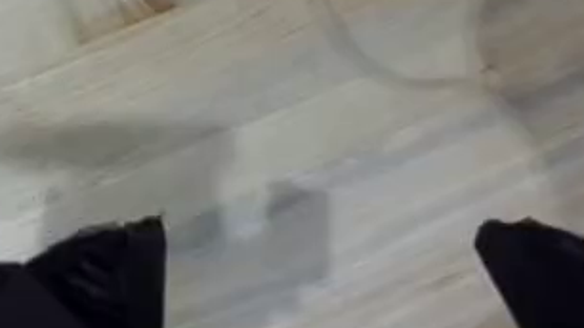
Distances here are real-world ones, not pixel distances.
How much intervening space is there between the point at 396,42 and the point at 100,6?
21.1 centimetres

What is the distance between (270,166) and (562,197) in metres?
0.22

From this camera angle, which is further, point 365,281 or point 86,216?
point 365,281

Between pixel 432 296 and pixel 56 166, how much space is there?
28.3 cm

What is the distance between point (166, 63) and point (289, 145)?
10.3cm

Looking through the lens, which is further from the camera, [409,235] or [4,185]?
[409,235]

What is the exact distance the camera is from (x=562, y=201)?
55.4 centimetres

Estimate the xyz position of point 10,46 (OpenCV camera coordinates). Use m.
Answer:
(-0.187, -0.079, 0.442)

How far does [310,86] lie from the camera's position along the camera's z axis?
1.644 feet

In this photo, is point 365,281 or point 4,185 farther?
point 365,281

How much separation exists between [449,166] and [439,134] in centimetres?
2.4

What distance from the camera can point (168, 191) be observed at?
1.547 feet

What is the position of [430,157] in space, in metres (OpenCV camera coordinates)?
(0.096, -0.004, 0.525)

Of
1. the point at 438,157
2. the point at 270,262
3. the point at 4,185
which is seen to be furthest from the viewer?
the point at 438,157

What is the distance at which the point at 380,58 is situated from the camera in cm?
51.6

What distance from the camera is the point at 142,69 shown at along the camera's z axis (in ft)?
1.53

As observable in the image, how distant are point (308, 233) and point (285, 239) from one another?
0.056ft

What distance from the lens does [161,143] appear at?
0.47m

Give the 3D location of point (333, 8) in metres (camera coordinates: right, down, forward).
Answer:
(0.027, -0.109, 0.507)

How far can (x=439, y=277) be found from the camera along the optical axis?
526 millimetres

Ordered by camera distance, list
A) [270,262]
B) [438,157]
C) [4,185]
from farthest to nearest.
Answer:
[438,157] → [270,262] → [4,185]

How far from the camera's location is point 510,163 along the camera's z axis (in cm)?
54.3

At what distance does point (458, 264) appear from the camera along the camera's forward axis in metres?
0.53
